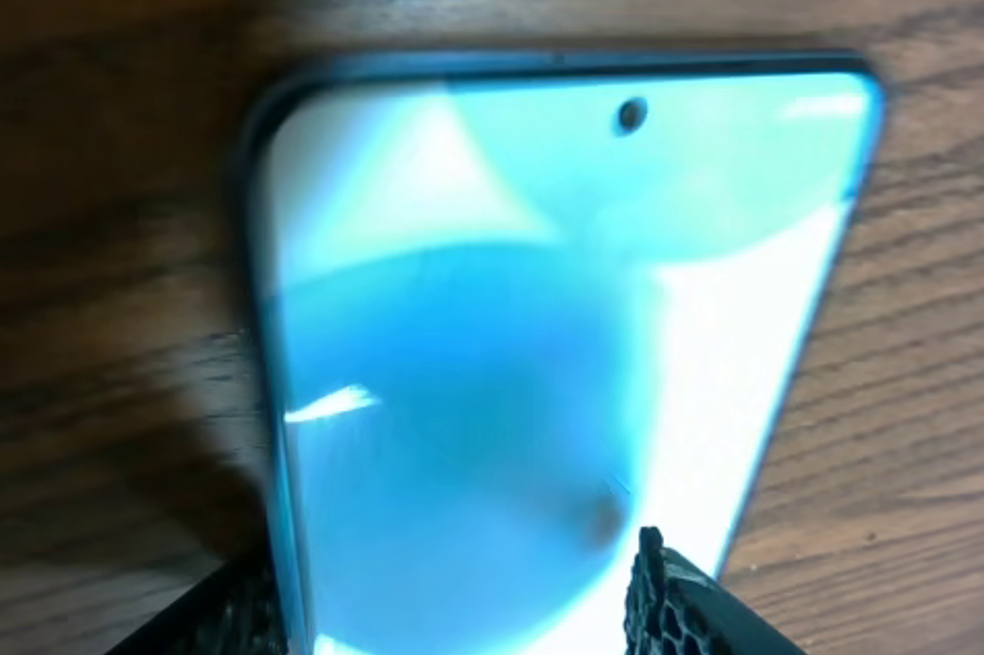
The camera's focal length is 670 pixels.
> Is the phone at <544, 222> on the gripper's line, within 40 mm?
no
